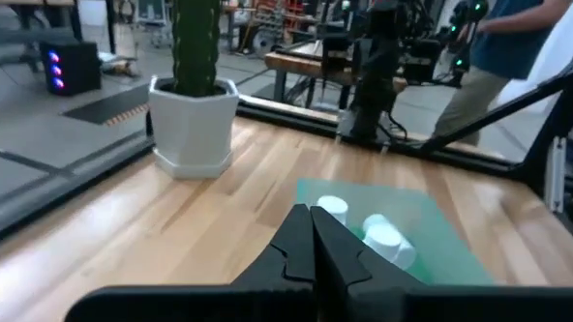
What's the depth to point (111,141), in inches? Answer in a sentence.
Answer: The distance between the lens and point (111,141) is 95 in.
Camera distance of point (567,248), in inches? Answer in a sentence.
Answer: The depth of point (567,248) is 19 in.
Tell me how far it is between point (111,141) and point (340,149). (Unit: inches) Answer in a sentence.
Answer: Measured in 3D, the distance from point (111,141) to point (340,149) is 89 in.
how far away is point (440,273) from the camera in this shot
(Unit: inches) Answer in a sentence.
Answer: The camera is separated from point (440,273) by 15 in.
